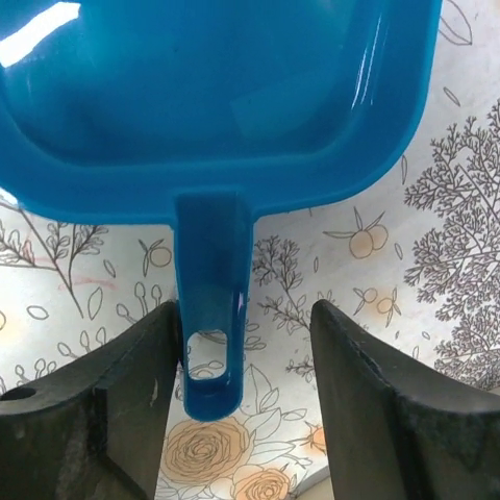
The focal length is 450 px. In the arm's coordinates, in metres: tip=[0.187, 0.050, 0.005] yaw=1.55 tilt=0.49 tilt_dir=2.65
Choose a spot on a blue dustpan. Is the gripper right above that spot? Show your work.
Blue dustpan: pixel (197, 115)
Going straight down, the gripper lands at: (243, 310)
Gap right in the picture ≈ -0.011 m
Gap up in the picture ≈ 0.063 m
Picture right, in the arm's axes = (cos(yaw), sin(yaw)) = (cos(1.55), sin(1.55)) = (0.021, 1.000)
Picture up, in the arm's axes = (-sin(yaw), cos(yaw)) = (-1.000, 0.021)
Move = gap right × picture right + gap up × picture up = -0.011 × (0.021, 1.000) + 0.063 × (-1.000, 0.021) = (-0.063, -0.010) m
Goal = tip + move = (0.187, 0.050) + (-0.063, -0.010) = (0.124, 0.040) m
Distance to move = √((-0.063)² + (-0.010)²) = 0.064 m
Lined up (within 0.02 m)? 0.064 ≥ 0.02, so no
